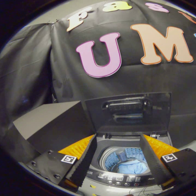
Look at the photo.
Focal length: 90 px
How far back from the lens is the point at (157,109), in cm? No need to be exact.
=> 28
the depth at the point at (186,61), in cm? No need to be exact.
=> 26
Distance of the point at (55,71) from the lens, in cm? No need to be exact.
=> 65
please estimate depth for the point at (124,131)
[cm] No need to be exact.
=> 38
The point at (115,79) is less than 80 cm from camera, true? True or false?
=> true
